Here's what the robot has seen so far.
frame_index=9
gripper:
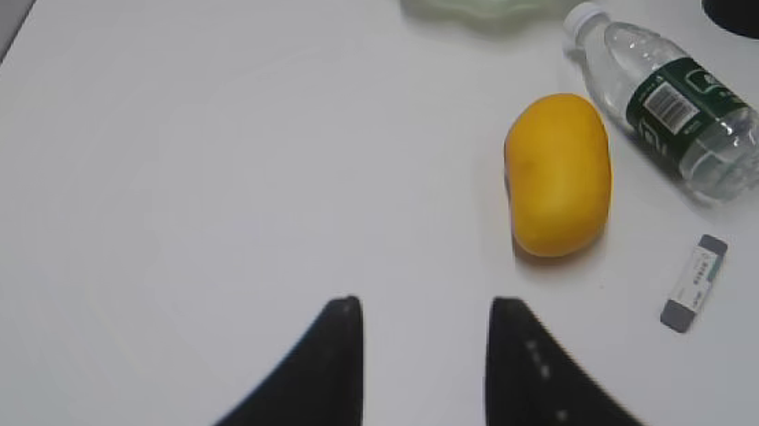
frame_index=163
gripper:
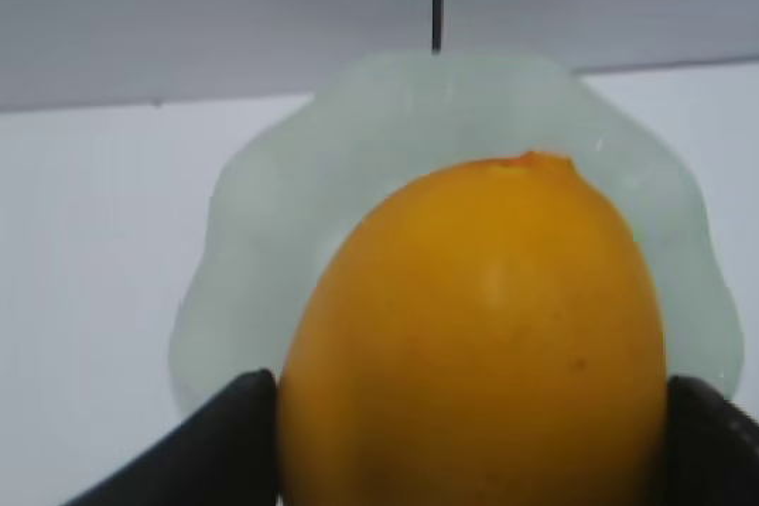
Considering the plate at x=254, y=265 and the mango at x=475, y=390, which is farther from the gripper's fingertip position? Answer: the plate
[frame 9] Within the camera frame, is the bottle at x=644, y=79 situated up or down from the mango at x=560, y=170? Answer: up
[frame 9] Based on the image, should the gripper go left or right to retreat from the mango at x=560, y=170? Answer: left
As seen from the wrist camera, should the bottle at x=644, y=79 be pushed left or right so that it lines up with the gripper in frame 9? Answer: left
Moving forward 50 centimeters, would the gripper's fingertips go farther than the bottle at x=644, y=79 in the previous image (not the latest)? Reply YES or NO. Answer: YES
